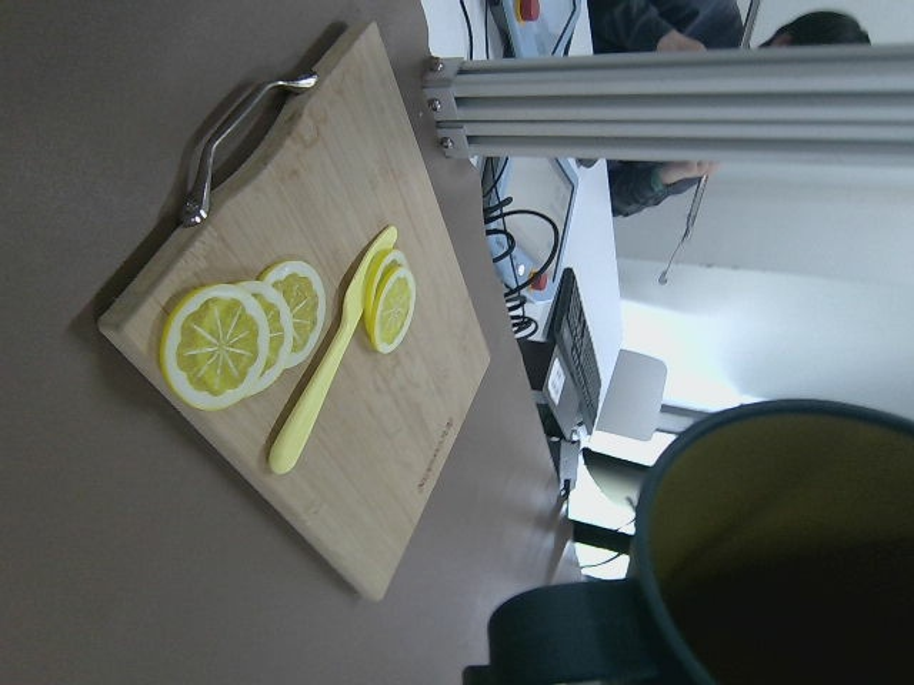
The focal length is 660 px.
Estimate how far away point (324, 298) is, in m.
0.38
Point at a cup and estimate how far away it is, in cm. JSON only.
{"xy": [773, 567], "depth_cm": 15.9}
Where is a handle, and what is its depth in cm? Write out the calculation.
Location: (287, 448)
Opposite edges: (275, 471), (353, 315)
Size in pixels = √((353 − 275)² + (471 − 315)²) = 174 px
Physical size ≈ 10.2 cm
Distance from the camera = focal length × physical size / size in pixels = 660 × 10.2 / 174 = 38.7 cm
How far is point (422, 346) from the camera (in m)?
0.50
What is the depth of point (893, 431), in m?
0.14
